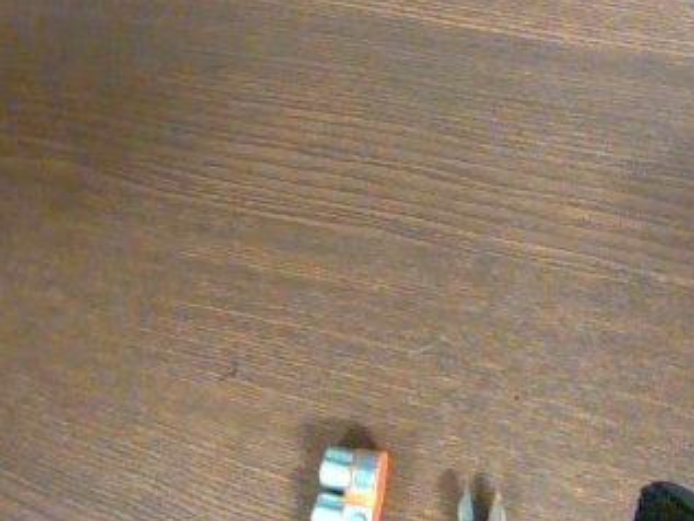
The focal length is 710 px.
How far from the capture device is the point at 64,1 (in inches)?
14.03

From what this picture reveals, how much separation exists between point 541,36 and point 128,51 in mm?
195

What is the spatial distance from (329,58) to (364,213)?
0.262 feet

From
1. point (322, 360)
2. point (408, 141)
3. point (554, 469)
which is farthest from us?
point (408, 141)

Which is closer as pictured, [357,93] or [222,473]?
[222,473]

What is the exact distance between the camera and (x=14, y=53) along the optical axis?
34.8cm

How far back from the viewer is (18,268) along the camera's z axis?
31.0cm

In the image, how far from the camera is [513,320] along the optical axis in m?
0.29

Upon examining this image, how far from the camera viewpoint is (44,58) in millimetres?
346

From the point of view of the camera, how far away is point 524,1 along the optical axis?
1.091ft

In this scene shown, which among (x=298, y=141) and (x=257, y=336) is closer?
(x=257, y=336)

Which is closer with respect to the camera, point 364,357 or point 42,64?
point 364,357

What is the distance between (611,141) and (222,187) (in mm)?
168

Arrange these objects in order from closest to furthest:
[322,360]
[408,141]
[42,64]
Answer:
1. [322,360]
2. [408,141]
3. [42,64]

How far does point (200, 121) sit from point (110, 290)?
88 mm

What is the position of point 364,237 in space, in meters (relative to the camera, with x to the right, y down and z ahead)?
(0.007, -0.010, 0.302)

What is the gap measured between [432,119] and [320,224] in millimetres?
69

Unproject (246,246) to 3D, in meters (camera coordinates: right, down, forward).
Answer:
(-0.044, -0.006, 0.305)

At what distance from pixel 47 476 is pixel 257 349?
0.328ft

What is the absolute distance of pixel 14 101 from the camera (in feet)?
1.11

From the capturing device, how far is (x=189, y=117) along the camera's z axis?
328mm

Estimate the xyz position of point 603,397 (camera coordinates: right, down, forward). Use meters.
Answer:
(0.096, 0.052, 0.274)

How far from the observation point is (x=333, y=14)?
33.9 cm
